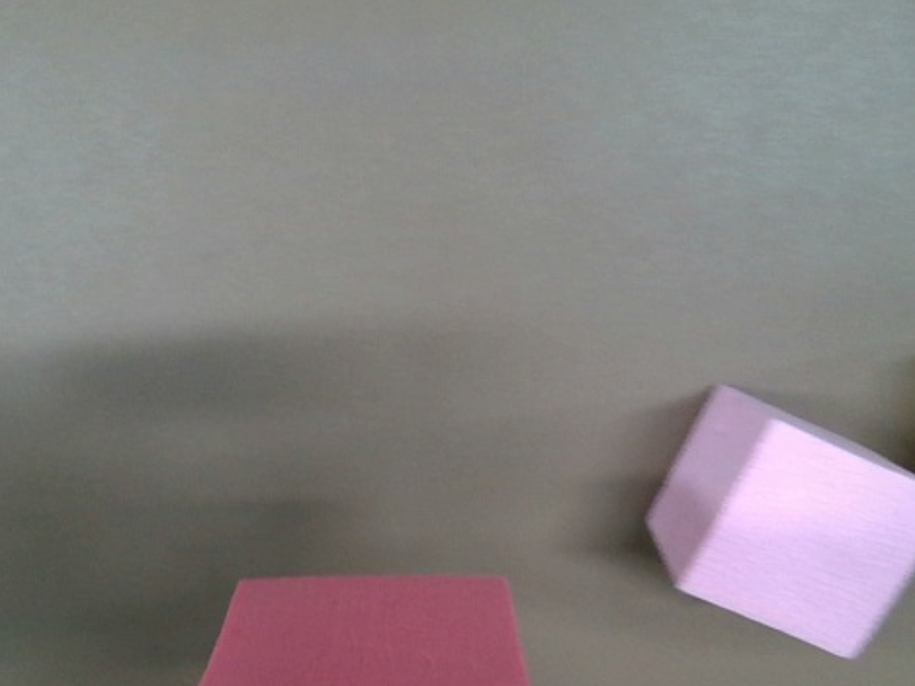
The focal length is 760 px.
- Please work out how wide the pink block at column 784, row 524 is.
- 3.3 in
- Depth estimate for the pink block at column 784, row 524, please.
- 8.9 in
